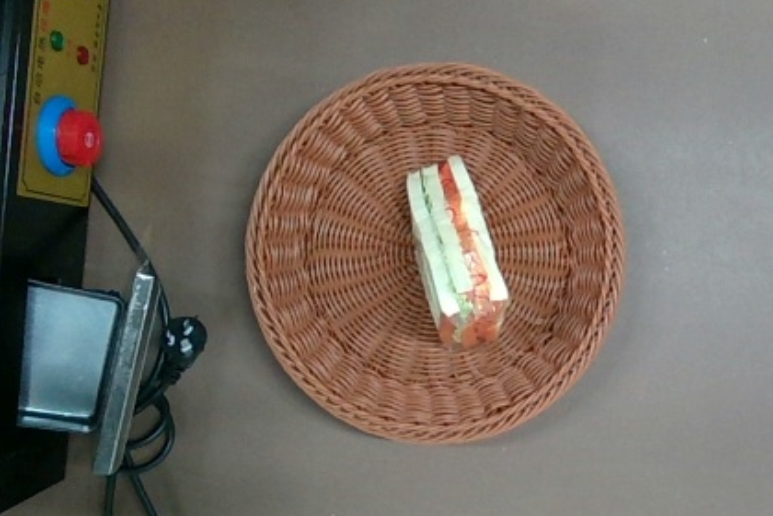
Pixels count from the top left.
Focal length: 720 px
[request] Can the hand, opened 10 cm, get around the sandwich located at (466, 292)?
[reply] yes
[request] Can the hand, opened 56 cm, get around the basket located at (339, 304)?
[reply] yes
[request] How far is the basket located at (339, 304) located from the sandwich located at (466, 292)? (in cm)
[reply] 14.7 cm
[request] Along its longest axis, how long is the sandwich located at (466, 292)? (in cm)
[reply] 14.6 cm
